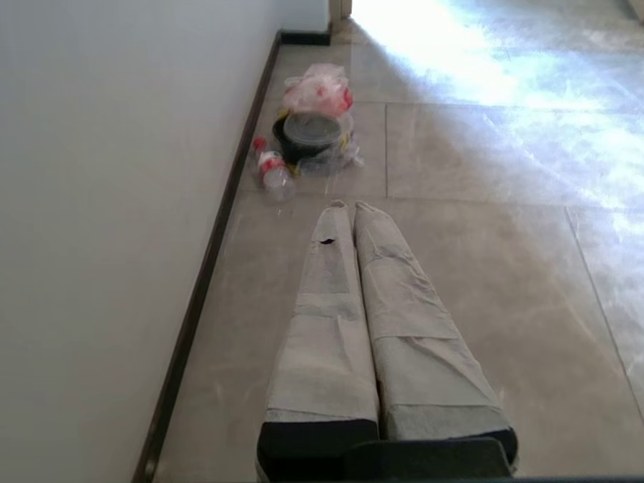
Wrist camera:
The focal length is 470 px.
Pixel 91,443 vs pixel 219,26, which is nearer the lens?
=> pixel 91,443
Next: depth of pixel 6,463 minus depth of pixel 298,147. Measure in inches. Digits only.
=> -28.7
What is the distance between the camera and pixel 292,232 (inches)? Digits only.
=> 40.9
